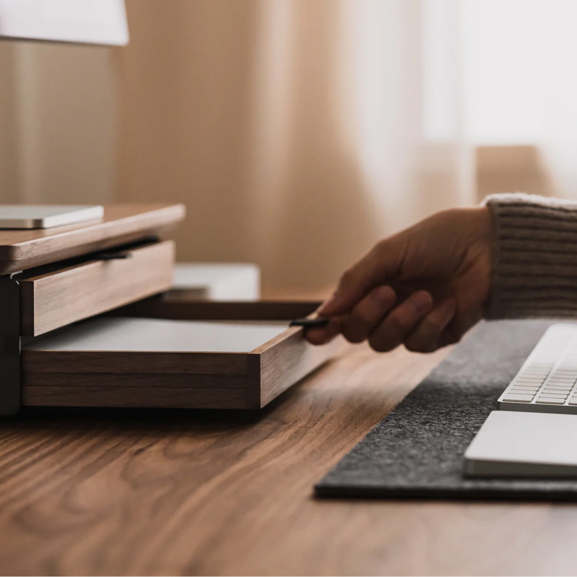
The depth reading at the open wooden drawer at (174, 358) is 84.9 cm.
